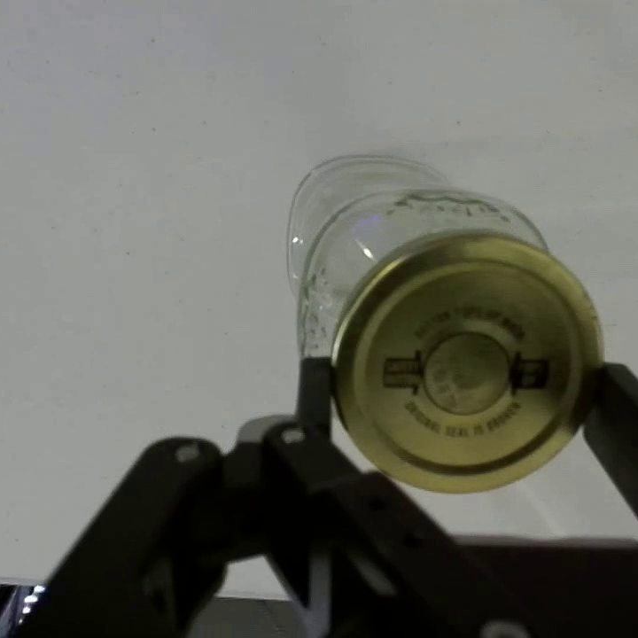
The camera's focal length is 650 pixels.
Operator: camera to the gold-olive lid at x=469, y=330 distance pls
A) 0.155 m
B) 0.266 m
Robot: A)
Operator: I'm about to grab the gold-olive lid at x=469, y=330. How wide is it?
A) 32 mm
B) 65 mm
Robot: B)
